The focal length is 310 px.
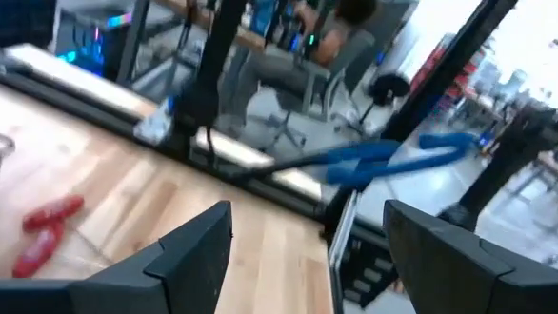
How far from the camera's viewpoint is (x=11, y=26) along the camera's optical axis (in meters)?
1.987

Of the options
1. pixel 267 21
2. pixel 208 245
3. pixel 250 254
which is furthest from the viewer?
pixel 267 21

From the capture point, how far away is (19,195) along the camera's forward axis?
0.417 meters

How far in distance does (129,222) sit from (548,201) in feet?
18.022

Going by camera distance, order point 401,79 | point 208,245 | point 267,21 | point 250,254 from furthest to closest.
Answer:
point 401,79
point 267,21
point 250,254
point 208,245

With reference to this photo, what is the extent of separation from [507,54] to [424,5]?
137.6 centimetres

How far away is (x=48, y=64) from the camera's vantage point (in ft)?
2.219

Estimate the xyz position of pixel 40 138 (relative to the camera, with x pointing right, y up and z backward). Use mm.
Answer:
(-396, 31, -513)

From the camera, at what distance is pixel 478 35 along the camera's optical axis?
47.2 centimetres

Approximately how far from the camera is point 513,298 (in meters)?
0.054

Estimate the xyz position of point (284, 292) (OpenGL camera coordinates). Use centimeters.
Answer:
(0.9, -21.9, -49.3)

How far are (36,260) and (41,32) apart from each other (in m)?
2.539

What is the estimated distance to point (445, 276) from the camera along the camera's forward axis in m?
0.073

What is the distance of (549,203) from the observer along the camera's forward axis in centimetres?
417.8

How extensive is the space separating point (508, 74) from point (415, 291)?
5564 mm

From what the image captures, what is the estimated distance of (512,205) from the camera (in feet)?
13.901

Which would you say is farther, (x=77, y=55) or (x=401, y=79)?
(x=401, y=79)

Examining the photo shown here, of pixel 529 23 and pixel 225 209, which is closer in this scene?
pixel 225 209

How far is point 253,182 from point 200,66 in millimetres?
259

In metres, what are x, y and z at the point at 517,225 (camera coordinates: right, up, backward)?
(3.121, -0.891, -3.926)

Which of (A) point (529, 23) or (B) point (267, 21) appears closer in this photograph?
(B) point (267, 21)

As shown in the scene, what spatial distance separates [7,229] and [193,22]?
160.9 cm

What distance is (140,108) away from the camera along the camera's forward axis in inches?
27.85
